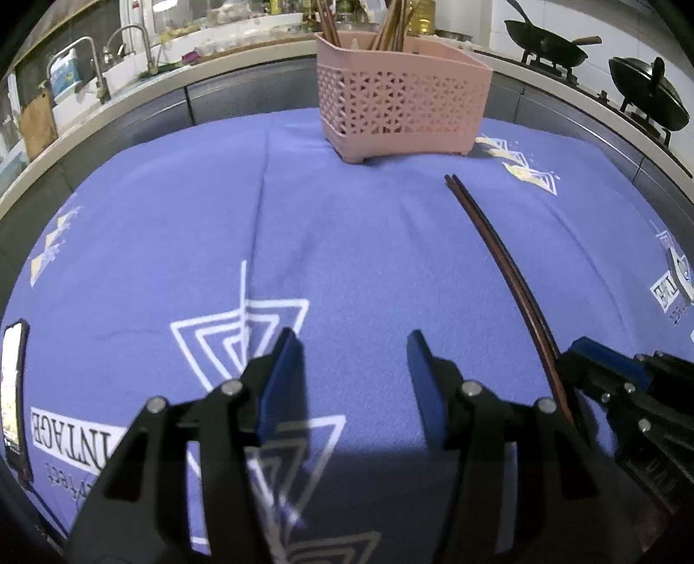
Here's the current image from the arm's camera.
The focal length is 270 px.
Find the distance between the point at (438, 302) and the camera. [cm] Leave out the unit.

14

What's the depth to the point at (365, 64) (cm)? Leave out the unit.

16

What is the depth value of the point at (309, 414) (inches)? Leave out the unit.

4

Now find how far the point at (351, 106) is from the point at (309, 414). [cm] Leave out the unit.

21

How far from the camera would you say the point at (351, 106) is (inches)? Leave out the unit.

7

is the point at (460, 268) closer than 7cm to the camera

no

